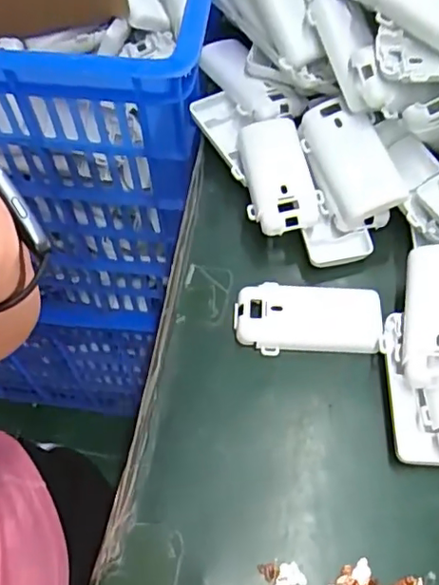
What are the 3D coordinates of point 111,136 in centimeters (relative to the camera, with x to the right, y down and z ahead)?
(-9.6, -13.8, 52.3)

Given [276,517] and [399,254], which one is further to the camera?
[399,254]

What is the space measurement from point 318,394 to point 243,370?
5.0 centimetres

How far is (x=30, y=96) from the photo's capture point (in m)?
0.450

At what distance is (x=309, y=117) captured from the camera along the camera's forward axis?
41.8cm

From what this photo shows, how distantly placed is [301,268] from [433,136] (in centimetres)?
12.6

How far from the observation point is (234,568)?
309 mm

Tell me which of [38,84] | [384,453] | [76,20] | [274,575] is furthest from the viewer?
[76,20]

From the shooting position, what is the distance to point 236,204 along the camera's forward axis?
43.5 cm

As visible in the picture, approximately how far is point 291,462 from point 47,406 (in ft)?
2.832

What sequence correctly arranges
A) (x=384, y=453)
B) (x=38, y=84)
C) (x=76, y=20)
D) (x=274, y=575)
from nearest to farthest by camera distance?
1. (x=274, y=575)
2. (x=384, y=453)
3. (x=38, y=84)
4. (x=76, y=20)

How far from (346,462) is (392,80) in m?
0.239

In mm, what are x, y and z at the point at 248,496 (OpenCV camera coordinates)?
(17, 119, 330)

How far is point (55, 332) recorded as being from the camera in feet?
2.733

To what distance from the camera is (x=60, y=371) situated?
998 mm

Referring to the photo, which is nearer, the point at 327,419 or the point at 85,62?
the point at 327,419

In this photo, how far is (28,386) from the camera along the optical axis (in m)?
1.062

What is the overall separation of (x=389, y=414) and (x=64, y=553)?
25.7 cm

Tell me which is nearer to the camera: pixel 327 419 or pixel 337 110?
pixel 327 419

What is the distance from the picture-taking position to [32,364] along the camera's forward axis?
3.218 ft

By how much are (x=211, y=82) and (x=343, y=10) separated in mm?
134

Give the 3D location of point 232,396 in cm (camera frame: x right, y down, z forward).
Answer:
(0.8, 6.6, 36.2)

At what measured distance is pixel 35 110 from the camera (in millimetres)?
467
